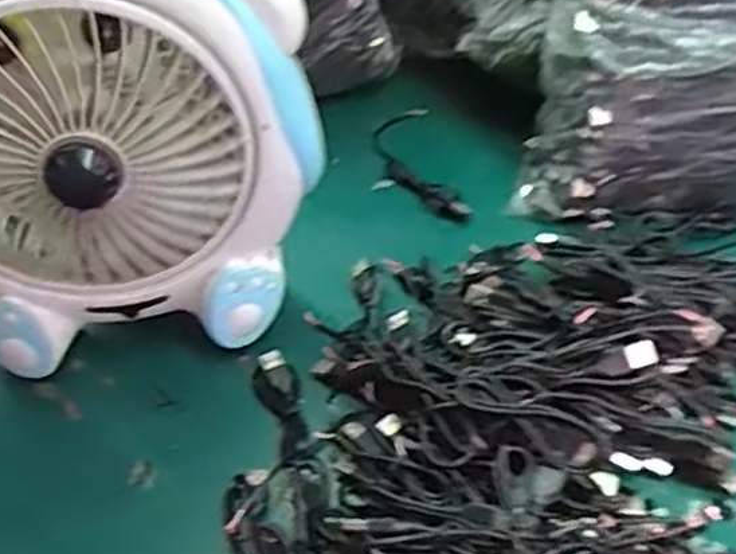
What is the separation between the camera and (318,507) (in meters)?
0.457

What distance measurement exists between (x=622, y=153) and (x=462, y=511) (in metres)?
0.280

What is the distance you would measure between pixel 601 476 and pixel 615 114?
9.62 inches

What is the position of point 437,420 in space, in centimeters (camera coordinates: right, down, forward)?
(3.6, 7.5, 45.5)

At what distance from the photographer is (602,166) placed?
59.2 centimetres

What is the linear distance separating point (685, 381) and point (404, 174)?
0.825 feet

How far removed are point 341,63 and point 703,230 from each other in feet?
1.015

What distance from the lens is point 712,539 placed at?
44.1 cm

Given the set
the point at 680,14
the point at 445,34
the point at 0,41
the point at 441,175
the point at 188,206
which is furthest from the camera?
the point at 445,34

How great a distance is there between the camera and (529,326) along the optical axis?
504 millimetres

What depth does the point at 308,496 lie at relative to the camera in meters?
0.460

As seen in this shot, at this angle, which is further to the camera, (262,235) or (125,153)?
(262,235)

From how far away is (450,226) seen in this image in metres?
0.624

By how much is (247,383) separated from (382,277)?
0.376 ft

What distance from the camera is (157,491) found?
0.473 metres

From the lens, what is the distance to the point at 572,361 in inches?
18.23

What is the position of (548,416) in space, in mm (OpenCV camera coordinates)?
(90, 69, 433)

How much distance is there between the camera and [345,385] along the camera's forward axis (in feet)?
1.677

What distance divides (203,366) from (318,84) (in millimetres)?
287

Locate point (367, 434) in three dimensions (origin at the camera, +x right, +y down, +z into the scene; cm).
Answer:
(-0.1, 8.8, 48.0)

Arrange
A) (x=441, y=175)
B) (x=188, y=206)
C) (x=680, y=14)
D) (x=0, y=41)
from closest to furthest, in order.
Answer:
1. (x=0, y=41)
2. (x=188, y=206)
3. (x=680, y=14)
4. (x=441, y=175)

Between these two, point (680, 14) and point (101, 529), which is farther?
point (680, 14)
